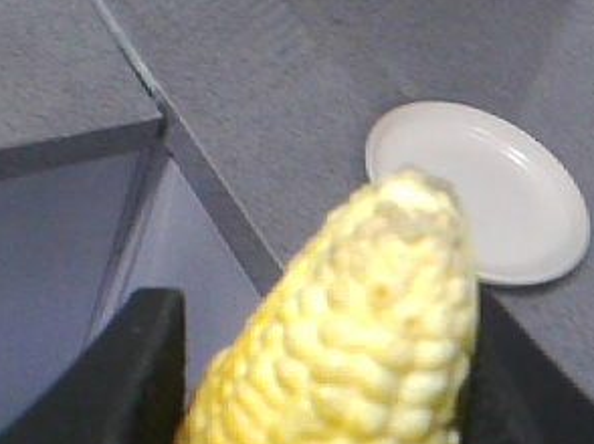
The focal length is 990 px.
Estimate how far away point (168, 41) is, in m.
0.889
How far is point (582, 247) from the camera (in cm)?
82.4
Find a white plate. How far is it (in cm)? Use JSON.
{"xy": [522, 200], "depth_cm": 87.3}
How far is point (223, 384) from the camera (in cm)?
10.8
